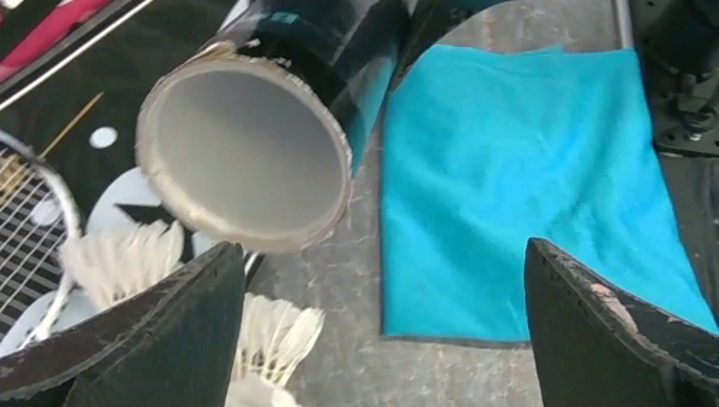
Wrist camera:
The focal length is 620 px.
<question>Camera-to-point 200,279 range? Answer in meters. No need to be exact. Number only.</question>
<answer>0.12</answer>
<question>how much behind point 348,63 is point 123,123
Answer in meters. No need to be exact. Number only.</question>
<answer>0.23</answer>
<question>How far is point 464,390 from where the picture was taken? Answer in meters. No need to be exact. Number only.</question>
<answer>0.39</answer>
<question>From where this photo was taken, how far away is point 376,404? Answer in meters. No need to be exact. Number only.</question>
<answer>0.38</answer>
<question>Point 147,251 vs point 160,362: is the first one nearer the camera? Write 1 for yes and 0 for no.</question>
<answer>0</answer>
